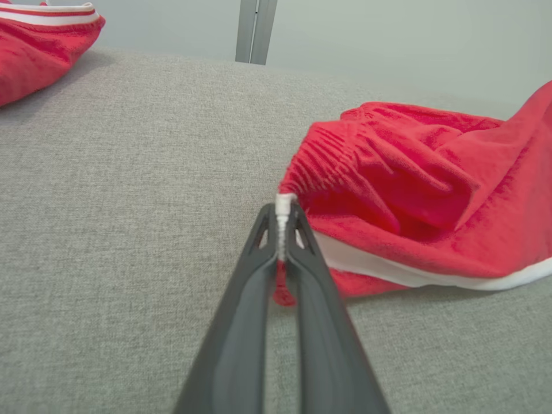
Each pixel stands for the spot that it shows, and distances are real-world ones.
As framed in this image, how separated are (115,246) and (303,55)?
0.66 metres

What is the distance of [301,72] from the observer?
364 mm

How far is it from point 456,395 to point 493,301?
6.7 centimetres

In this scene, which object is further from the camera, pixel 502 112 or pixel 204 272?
pixel 502 112

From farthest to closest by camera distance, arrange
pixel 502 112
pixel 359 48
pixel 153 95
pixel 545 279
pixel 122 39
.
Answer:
pixel 359 48 > pixel 122 39 > pixel 502 112 > pixel 153 95 > pixel 545 279

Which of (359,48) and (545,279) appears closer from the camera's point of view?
(545,279)

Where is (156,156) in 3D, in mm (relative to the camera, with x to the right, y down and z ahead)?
(-80, -34, 187)

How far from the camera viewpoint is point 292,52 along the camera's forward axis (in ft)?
2.12

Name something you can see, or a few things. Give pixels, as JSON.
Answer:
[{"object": "gathered elastic waistband", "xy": [326, 155]}]

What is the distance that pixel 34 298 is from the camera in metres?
0.12

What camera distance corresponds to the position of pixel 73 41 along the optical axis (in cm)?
22.5

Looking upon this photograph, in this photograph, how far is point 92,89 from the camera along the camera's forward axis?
0.747ft

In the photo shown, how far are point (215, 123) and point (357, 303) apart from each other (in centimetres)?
16.8

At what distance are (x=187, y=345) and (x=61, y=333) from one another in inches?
2.02

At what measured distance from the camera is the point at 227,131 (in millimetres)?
221

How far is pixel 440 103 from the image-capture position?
380mm

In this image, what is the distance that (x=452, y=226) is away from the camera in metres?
0.14

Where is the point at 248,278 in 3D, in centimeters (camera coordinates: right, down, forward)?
(-0.7, 1.8, 7.2)
